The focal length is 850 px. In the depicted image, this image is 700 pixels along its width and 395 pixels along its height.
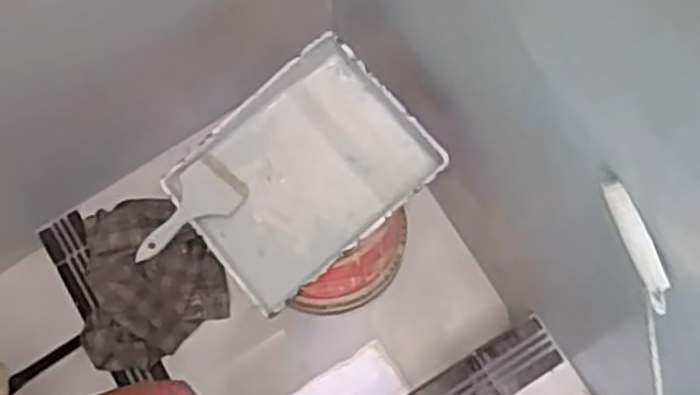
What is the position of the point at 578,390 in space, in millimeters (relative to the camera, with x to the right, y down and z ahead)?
(413, 347, 1551)

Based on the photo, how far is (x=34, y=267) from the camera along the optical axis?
78.66 inches

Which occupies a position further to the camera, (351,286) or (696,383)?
(351,286)

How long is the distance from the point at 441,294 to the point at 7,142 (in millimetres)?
1021

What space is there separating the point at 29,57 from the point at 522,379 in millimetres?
1008

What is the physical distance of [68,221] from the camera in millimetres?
1840

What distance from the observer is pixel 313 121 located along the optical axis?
1.35 meters

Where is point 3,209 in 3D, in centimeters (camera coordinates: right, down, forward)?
(-62.7, 2.1, 152.7)

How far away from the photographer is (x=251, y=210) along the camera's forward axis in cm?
133.4

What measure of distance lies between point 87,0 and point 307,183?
0.43 m

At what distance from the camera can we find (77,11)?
3.806 ft

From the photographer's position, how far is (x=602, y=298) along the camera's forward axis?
1550 millimetres

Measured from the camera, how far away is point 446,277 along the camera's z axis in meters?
1.96

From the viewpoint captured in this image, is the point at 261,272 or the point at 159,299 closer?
the point at 261,272

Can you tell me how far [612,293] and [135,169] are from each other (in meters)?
1.04

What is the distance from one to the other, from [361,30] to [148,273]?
26.42 inches

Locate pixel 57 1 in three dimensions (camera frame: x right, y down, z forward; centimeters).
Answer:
(-39.6, -26.4, 112.9)

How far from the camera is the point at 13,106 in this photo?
4.287ft

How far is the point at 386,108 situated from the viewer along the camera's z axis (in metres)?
1.31

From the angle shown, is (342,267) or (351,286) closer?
(342,267)

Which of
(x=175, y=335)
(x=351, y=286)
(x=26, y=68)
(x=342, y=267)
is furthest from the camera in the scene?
(x=175, y=335)

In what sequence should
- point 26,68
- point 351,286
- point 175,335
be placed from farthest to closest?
1. point 175,335
2. point 351,286
3. point 26,68

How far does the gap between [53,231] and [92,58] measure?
0.70m
